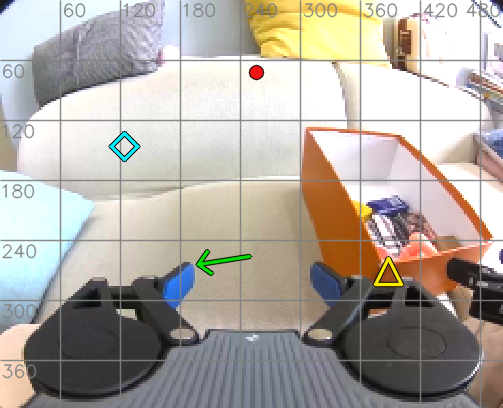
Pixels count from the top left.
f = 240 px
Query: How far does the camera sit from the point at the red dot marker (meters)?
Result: About 0.442m.
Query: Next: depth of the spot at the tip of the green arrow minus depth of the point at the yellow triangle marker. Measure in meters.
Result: About 0.152m.
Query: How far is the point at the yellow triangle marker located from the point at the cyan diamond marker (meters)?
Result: About 0.533m.
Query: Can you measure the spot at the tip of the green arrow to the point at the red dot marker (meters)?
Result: About 0.407m.
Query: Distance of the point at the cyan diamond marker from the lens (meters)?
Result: About 0.454m.
